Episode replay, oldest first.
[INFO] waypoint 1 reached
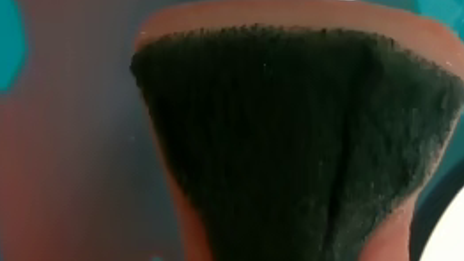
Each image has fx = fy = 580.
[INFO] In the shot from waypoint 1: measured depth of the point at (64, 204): 0.238 m.
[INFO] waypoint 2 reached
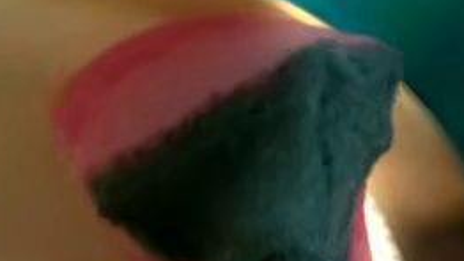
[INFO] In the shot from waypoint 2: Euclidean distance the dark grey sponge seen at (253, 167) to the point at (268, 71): 0.014 m.
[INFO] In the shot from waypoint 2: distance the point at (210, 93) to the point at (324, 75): 0.018 m.
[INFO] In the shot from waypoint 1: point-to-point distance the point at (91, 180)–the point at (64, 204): 0.014 m.
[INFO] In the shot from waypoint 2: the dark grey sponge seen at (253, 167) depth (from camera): 0.087 m.
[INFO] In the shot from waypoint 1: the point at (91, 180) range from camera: 0.236 m.
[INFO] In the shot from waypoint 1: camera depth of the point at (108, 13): 0.229 m.
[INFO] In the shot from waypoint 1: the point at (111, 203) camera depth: 0.237 m.
